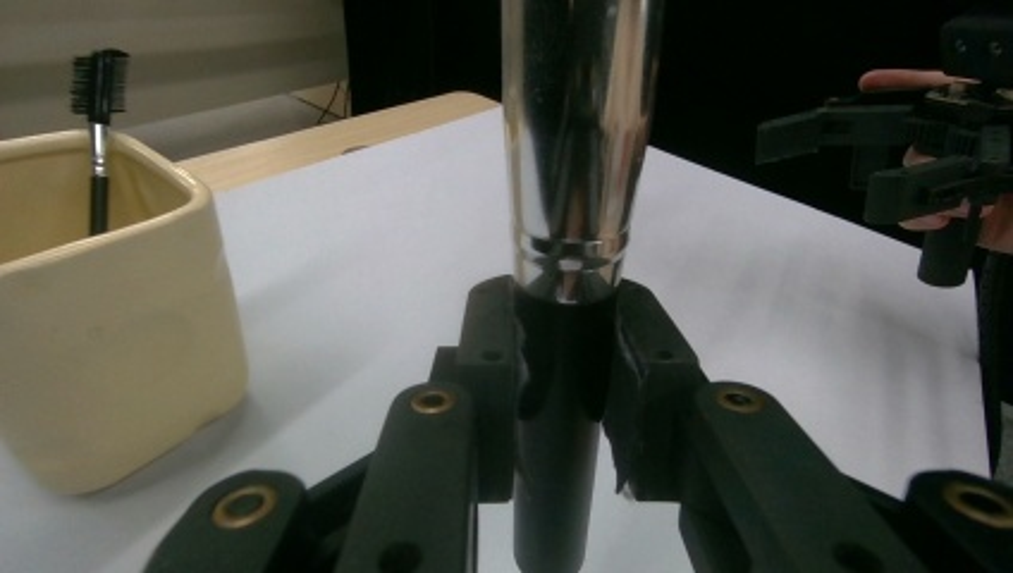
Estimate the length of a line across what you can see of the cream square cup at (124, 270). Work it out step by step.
Physical span ≈ 13.2 cm
Edge pixels: (124, 137), (124, 476)
Apparent span = 476 - 137 = 339 px
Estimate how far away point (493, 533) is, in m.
0.213
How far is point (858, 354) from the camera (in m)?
0.349
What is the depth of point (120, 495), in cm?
20.2
